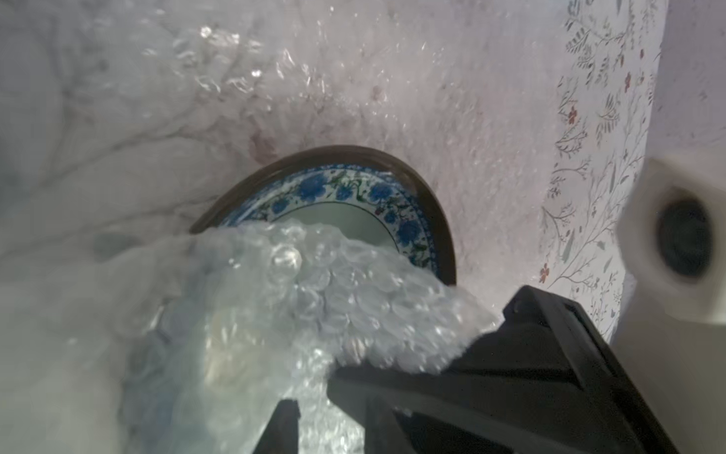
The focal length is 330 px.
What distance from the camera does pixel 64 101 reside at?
0.281 ft

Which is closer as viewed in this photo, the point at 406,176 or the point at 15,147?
the point at 15,147

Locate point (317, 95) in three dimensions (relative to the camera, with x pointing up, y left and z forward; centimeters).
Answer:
(5.0, 1.9, 13.5)

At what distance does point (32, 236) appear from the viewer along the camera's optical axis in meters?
0.086

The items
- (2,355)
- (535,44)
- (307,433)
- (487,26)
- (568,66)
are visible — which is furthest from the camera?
(568,66)

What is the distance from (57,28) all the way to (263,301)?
0.090 m

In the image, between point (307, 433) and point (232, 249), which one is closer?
point (232, 249)

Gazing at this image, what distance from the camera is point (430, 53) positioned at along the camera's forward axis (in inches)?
6.74

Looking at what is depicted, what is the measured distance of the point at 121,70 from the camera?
0.302 ft

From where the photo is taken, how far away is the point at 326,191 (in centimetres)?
12.6

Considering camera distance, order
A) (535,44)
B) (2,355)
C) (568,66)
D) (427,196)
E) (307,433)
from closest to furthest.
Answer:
(2,355) < (307,433) < (427,196) < (535,44) < (568,66)

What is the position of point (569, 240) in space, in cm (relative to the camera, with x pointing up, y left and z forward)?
(-1.3, -20.3, 33.7)

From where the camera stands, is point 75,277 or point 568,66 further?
point 568,66

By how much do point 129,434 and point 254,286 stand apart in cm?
5.4

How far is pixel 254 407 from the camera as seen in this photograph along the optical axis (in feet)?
0.370

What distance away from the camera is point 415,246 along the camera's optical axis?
15.7 centimetres

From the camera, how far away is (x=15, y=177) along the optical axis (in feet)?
0.267

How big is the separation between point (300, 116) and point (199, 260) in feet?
0.213

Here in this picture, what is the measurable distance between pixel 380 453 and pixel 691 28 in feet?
1.966

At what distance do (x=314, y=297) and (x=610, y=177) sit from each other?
397 millimetres

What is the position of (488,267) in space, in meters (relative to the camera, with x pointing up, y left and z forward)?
(-0.028, -0.092, 0.249)

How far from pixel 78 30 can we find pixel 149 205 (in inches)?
1.85

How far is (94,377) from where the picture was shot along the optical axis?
0.091 m
